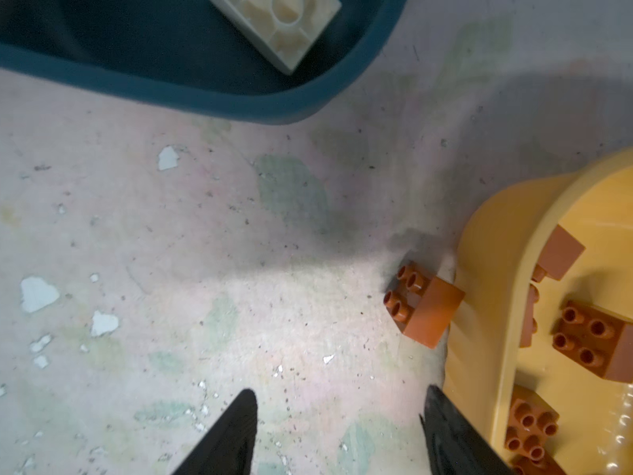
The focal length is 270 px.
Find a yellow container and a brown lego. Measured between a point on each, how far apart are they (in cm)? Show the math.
Yellow container: at (632, 205), depth ≈ 15.9 cm
Brown lego: at (600, 339), depth ≈ 14.8 cm
Difference in the image plane ≈ 7.8 cm
Depth difference = 15.9 − 14.8 = 1.1 cm
Total distance = √(difference in the image plane² + depth difference²) = √(7.8² + 1.1²) = 7.9 cm
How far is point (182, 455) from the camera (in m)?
0.169
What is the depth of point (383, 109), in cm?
14.1
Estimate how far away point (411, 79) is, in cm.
14.0
